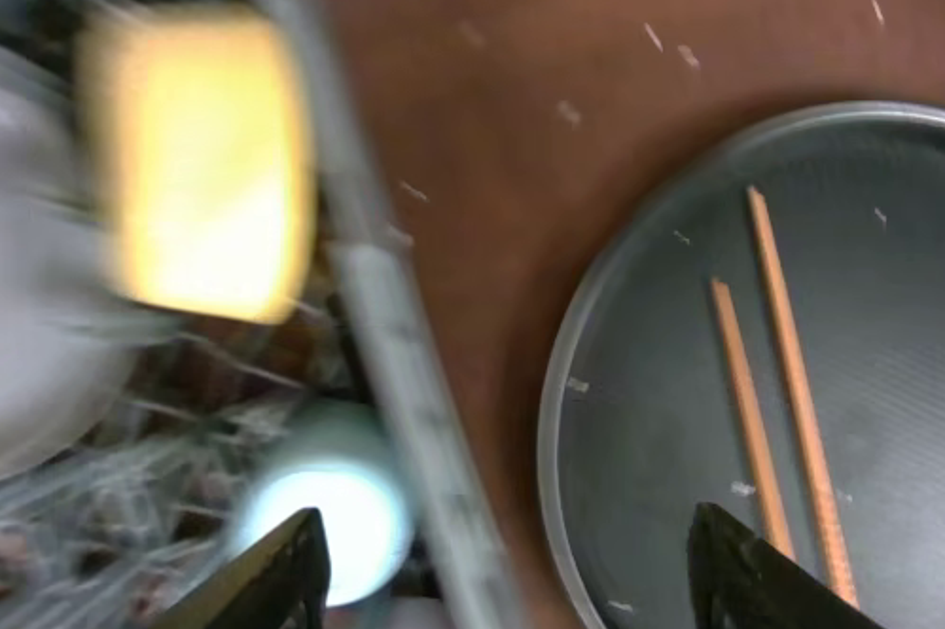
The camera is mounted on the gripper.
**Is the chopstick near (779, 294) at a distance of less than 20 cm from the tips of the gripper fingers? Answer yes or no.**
no

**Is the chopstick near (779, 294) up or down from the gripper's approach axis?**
down

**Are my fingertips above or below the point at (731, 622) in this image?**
above

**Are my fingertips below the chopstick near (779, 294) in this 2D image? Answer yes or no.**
yes

